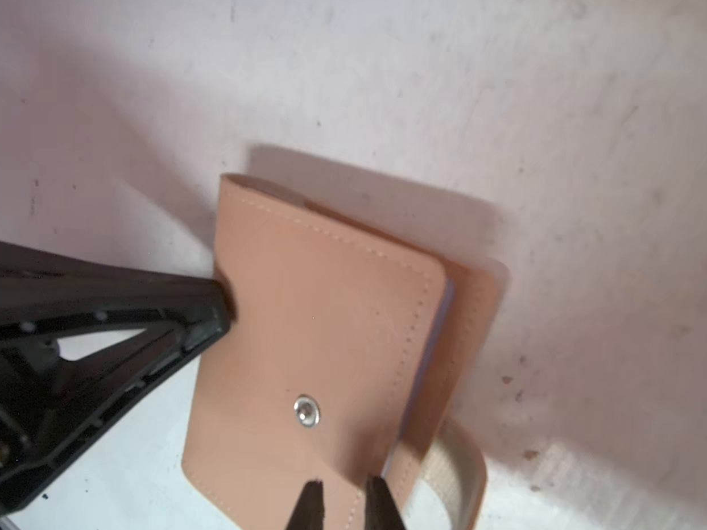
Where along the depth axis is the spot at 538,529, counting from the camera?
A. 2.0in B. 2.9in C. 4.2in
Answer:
C
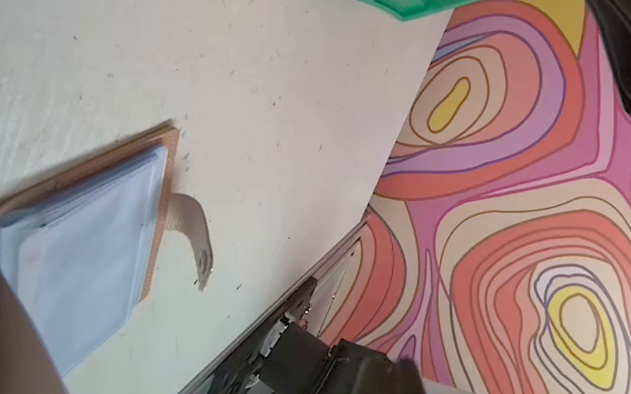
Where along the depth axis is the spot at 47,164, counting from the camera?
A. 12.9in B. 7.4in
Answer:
B
